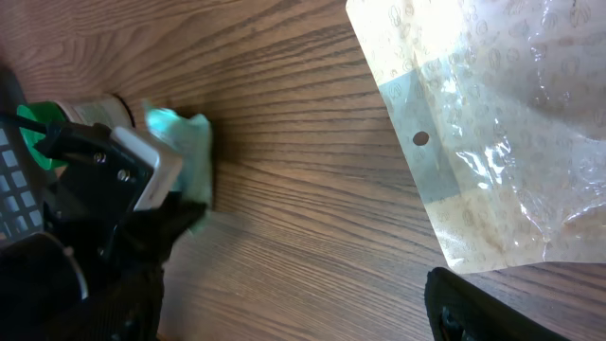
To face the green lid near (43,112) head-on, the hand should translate 243 mm left and 1 mm up.
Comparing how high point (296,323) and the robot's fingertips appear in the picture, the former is lower.
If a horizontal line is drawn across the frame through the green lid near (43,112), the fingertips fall below it.
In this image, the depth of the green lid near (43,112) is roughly 285 mm.
